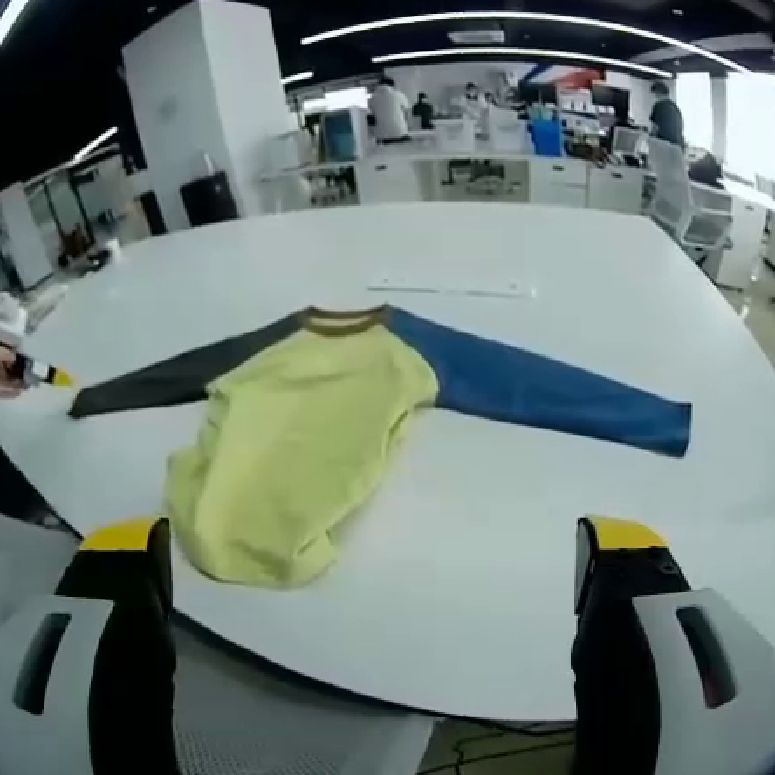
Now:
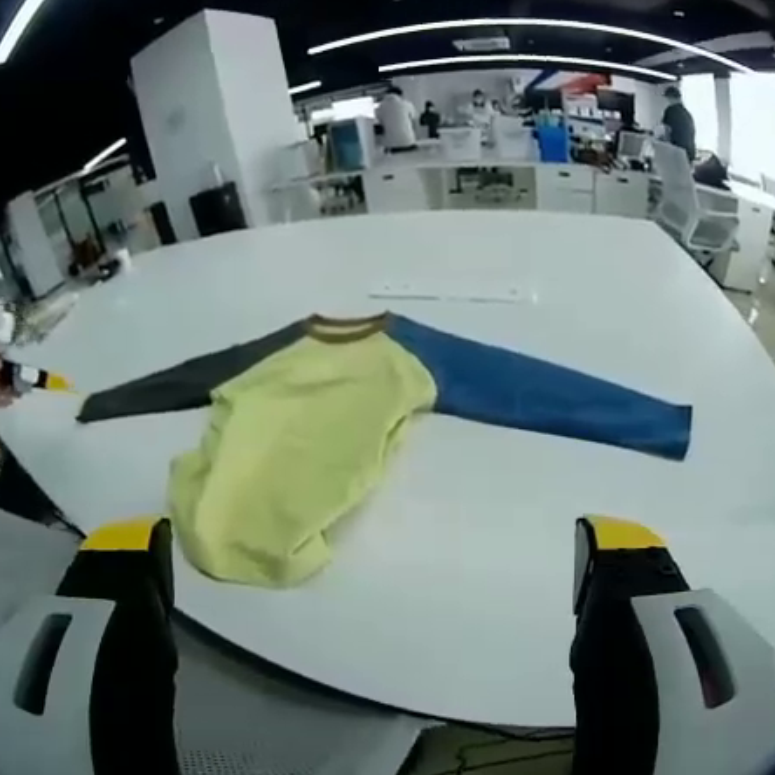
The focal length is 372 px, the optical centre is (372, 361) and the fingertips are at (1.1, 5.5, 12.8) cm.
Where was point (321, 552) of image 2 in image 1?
[327, 551]
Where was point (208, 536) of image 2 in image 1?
[209, 535]
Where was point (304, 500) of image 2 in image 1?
[308, 497]
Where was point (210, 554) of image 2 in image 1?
[211, 554]
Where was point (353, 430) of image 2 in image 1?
[354, 425]
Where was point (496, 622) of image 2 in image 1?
[501, 620]
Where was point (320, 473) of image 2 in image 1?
[321, 470]
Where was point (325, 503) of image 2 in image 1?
[329, 501]
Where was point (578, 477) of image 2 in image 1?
[579, 474]
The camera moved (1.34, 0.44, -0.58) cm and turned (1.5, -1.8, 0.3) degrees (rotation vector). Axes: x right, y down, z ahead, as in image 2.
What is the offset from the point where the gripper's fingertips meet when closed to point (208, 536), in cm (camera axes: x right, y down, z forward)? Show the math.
Same point in image 1: (209, 535)
Lens distortion: significant, but it mostly cancels in the depth
With the camera's turn undone = (209, 535) rotated by (-1.5, 1.8, -0.3) degrees = (222, 545)
Shift in x = 222 - 208 = 14 px
Pixels from centre = 222 - 372 = -150 px
Depth = (focal length × move right - pixels from centre × move ahead) / shift = (372 × 1.34 - (-150) × (-0.58)) / 14 = (498.48 - 87) / 14 = 411.48 / 14 = 29.4 cm
Right of the camera ≈ -15.2 cm
Down from the camera ≈ 16.3 cm
From the fingertips = (right, down, depth) - fingertips = (-15.2, 16.3, 29.4) - (1.1, 5.5, 12.8) = (-16.3, 10.8, 16.6) cm
Would closing now pinch that exact spot? no
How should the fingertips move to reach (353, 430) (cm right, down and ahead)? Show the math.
Same point in image 1: (354, 425)
Lens distortion: small
With the camera's turn undone = (354, 425) rotated by (-1.5, 1.8, -0.3) degrees = (366, 435)
Shift in x = 366 - 353 = 13 px
Pixels from centre = 366 - 372 = -6 px
Depth = (focal length × move right - pixels from centre × move ahead) / shift = (372 × 1.34 - (-6) × (-0.58)) / 13 = (498.48 - 3.48) / 13 = 495 / 13 = 38.1 cm
Right of the camera = (x - centre x) × depth / focal length = (353 - 372) × 38.1 / 372 = -1.9 cm
Down from the camera = (y - centre y) × depth / focal length = (430 - 361) × 38.1 / 372 = 7.1 cm
From the fingertips = (right, down, depth) - fingertips = (-1.9, 7.1, 38.1) - (1.1, 5.5, 12.8) = (-3.0, 1.6, 25.3) cm
Would closing now pinch that exact spot? no
